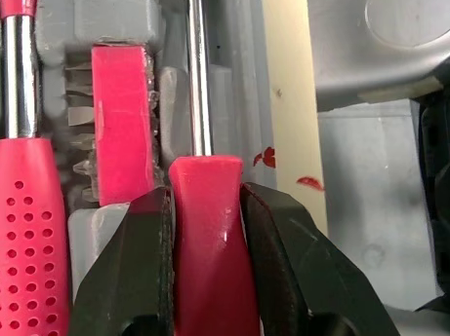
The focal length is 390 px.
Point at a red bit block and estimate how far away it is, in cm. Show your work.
Pixel: (124, 119)
Opposite edges: (94, 125), (153, 122)
Size in the image = sqrt((153 - 94)^2 + (125 - 122)^2) = 59 px
True size: about 1.6 cm
Depth = focal length * true size / size in the image = 390 * 1.6 / 59 = 10.6 cm
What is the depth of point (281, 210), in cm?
7.5
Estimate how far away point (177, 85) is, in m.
0.112
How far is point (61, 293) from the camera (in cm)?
10.3
